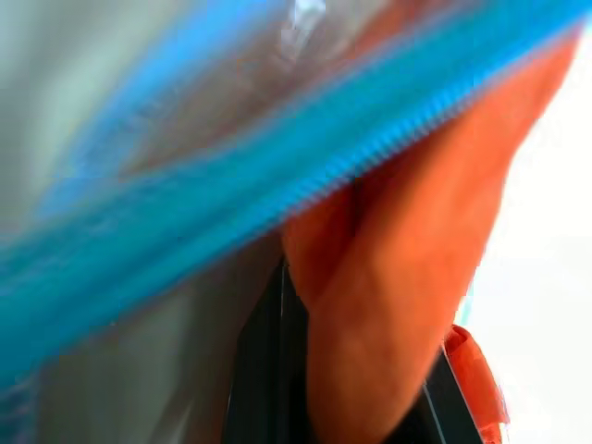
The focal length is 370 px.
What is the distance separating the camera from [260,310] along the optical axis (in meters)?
0.069

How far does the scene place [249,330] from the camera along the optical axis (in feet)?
0.223

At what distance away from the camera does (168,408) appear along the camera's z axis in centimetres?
7.8

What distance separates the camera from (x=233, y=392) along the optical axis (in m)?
0.064

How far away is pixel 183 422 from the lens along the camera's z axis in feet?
0.256
